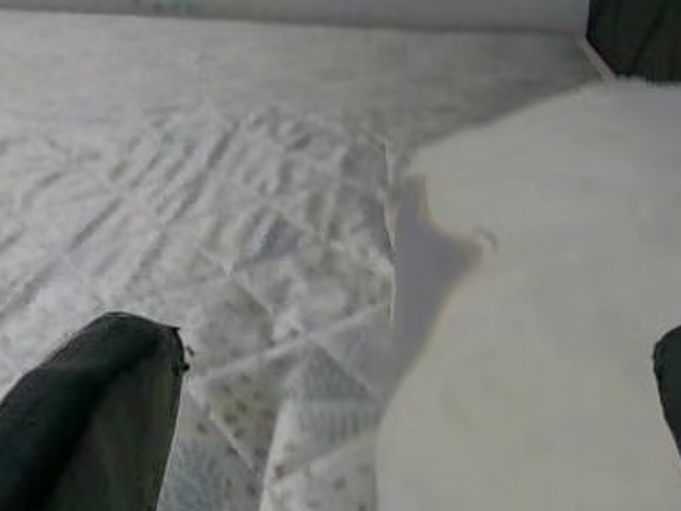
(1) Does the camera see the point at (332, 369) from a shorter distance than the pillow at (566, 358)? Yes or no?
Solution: no
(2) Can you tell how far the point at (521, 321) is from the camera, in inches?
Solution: Roughly 10.9 inches.
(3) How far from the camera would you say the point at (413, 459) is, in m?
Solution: Maybe 0.261 metres.
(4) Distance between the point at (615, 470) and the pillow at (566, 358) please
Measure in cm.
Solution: 5.2 centimetres or so.
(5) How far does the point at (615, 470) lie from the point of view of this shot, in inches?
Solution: I'd estimate 8.0 inches.
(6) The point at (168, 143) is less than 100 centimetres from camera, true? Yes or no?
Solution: yes
